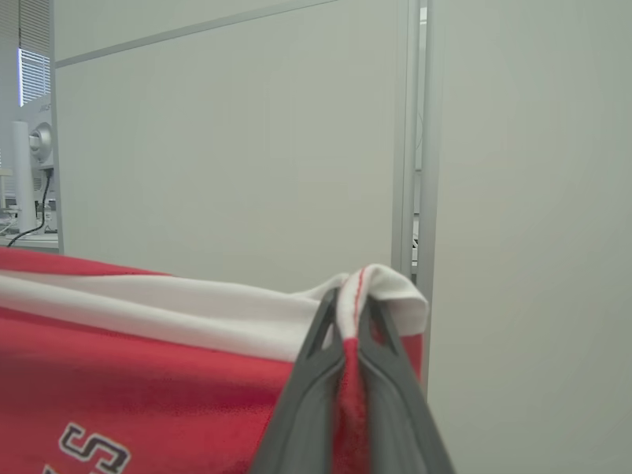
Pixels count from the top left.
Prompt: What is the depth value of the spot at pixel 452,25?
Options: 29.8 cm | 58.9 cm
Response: 58.9 cm

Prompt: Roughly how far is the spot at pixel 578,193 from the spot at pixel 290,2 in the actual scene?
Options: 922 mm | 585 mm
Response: 585 mm

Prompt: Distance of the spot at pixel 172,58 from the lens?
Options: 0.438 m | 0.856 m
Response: 0.856 m

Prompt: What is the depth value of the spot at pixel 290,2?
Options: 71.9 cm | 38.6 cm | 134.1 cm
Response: 71.9 cm

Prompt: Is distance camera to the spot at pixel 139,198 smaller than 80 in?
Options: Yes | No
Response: Yes

